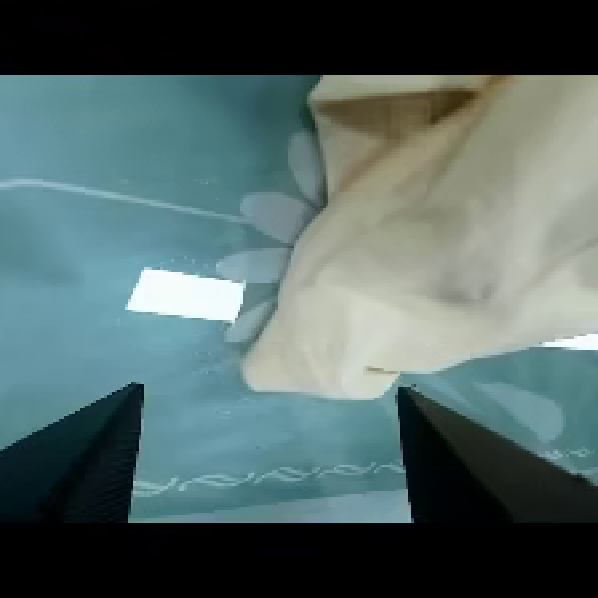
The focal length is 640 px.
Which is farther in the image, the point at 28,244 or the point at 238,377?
the point at 238,377

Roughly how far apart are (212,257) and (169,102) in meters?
0.050

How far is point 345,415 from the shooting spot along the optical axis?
0.278 m

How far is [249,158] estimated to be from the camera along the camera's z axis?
180 millimetres

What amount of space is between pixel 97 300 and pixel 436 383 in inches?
6.66

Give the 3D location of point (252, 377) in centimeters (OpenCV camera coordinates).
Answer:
(-1.0, 2.5, 23.2)

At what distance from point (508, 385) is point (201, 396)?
17.4 cm

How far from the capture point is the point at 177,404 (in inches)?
8.95

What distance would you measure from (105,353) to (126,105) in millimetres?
78

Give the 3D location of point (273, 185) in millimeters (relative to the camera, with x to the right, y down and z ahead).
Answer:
(-2, -36, 188)

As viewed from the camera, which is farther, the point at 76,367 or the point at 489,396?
the point at 489,396

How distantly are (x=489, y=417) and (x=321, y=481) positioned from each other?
101mm

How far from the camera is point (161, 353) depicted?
20.9 centimetres

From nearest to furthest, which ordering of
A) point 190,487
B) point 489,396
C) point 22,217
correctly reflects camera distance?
point 22,217 < point 190,487 < point 489,396

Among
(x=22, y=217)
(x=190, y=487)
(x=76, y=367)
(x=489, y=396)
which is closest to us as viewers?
(x=22, y=217)

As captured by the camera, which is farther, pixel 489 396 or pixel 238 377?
pixel 489 396

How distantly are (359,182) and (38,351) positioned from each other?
4.30 inches

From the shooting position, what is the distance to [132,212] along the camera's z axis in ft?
0.569

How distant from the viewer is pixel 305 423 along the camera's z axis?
0.882 feet

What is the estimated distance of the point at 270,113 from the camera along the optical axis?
0.174 meters

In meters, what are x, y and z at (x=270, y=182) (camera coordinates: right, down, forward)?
(-0.002, -0.037, 0.188)

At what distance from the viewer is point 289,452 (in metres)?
0.277

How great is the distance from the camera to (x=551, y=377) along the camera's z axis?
34.2 centimetres
